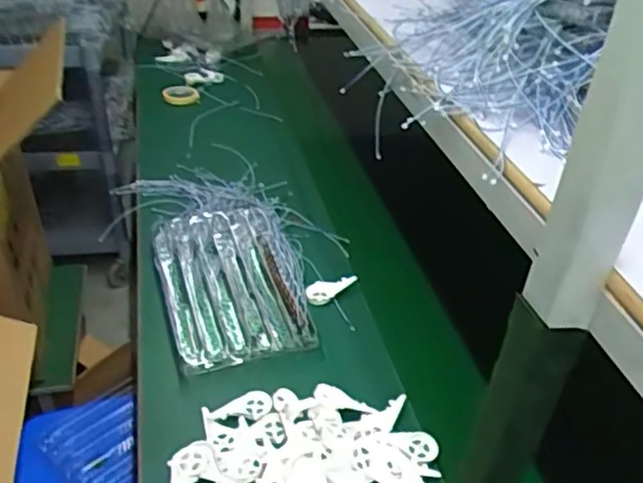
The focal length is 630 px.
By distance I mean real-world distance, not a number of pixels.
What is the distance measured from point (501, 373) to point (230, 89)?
1281 millimetres

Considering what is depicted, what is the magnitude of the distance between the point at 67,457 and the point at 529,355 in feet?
2.998

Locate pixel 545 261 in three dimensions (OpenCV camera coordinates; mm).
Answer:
(172, 16, 478)

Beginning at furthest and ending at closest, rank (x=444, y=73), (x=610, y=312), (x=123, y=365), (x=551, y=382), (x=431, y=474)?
1. (x=123, y=365)
2. (x=431, y=474)
3. (x=444, y=73)
4. (x=551, y=382)
5. (x=610, y=312)

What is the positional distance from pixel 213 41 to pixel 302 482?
1359 mm

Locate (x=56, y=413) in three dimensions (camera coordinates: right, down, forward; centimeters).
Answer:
(-50.1, 32.4, 117.7)

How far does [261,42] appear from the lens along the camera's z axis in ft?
5.963

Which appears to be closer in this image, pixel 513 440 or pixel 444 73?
pixel 513 440

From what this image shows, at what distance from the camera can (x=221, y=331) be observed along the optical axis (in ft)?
3.295

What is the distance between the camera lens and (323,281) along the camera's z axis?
1102mm

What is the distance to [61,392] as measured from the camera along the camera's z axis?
1.212 meters

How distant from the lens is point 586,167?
1.369 ft

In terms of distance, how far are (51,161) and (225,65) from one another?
1.803 ft

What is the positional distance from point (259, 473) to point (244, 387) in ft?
0.499

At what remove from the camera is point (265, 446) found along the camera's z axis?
821 mm

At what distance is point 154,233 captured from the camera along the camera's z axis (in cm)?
118.4

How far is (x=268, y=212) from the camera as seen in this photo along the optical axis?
4.113 feet

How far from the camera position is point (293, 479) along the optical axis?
774 millimetres

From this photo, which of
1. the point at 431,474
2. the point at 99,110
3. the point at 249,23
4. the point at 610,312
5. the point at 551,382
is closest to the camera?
the point at 610,312

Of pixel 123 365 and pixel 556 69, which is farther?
pixel 123 365

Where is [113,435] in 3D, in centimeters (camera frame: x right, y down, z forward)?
(-38.0, 35.5, 113.9)

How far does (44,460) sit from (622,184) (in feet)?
3.521

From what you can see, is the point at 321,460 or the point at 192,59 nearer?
the point at 321,460
